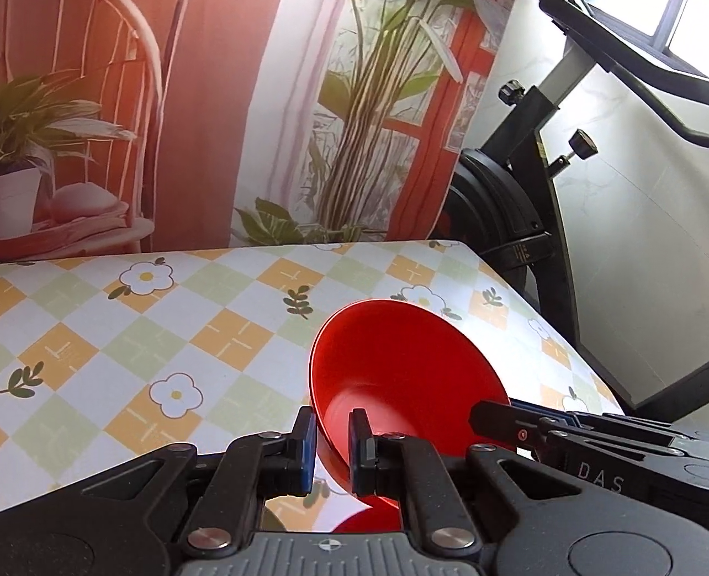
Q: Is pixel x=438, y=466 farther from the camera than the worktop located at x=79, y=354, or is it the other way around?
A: the worktop located at x=79, y=354
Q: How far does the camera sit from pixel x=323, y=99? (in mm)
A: approximately 516 millimeters
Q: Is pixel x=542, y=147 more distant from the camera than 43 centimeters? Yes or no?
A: yes
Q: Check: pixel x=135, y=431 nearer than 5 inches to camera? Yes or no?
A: no
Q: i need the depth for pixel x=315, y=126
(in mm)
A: approximately 540 millimeters
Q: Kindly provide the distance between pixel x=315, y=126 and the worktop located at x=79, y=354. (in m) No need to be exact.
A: approximately 0.41 meters
